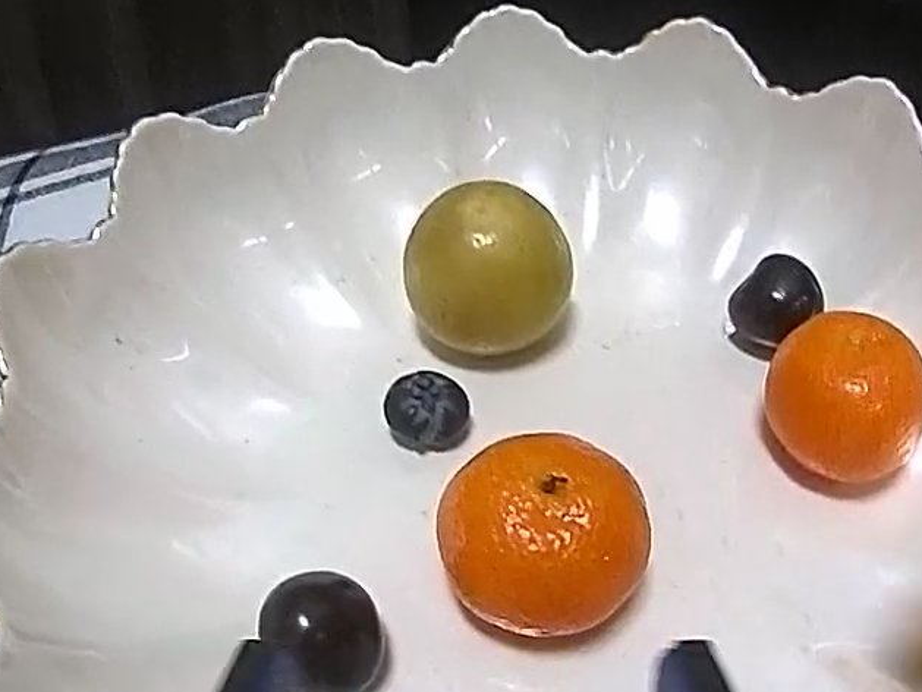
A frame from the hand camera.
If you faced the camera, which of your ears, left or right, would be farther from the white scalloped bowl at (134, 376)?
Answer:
left
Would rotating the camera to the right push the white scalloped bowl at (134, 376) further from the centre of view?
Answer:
yes
